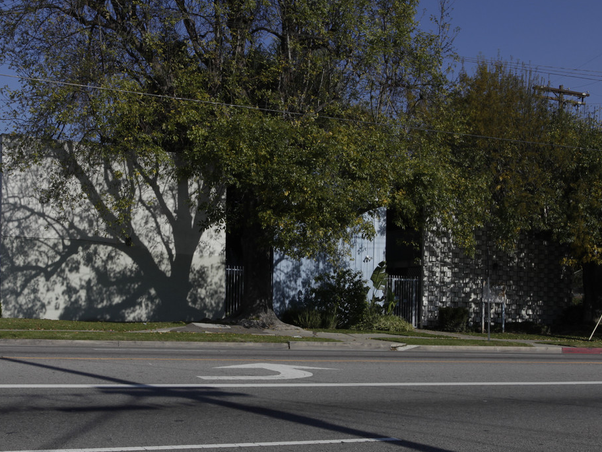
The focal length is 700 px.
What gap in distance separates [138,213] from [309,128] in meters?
7.56

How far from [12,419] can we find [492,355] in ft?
46.0

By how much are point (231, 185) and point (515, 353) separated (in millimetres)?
9274

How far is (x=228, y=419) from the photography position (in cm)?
711

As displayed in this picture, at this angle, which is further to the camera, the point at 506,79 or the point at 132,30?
the point at 506,79

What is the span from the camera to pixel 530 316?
1163 inches

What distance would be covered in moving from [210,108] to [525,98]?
1380 cm

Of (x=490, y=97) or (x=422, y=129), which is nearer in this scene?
(x=422, y=129)

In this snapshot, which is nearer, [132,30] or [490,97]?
[132,30]

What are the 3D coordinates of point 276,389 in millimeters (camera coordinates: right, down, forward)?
(-325, 2142, 9143)

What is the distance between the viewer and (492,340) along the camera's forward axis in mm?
22406

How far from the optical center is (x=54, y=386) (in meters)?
8.44

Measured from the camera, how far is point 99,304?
23264 mm

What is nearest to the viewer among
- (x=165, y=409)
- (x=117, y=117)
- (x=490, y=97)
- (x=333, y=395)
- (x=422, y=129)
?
(x=165, y=409)

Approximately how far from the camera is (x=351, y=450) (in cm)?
613

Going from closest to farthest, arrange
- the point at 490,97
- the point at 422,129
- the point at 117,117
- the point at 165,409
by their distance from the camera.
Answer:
the point at 165,409, the point at 117,117, the point at 422,129, the point at 490,97

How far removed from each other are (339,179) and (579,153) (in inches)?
453

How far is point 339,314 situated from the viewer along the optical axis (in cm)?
2511

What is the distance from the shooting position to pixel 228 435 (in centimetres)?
645

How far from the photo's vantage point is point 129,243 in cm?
2319

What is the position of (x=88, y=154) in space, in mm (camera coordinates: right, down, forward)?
(-6581, -2214, 21455)

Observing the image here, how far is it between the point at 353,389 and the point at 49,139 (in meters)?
14.0

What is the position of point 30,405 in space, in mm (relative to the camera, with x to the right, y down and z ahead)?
(-2845, 1886, 7304)
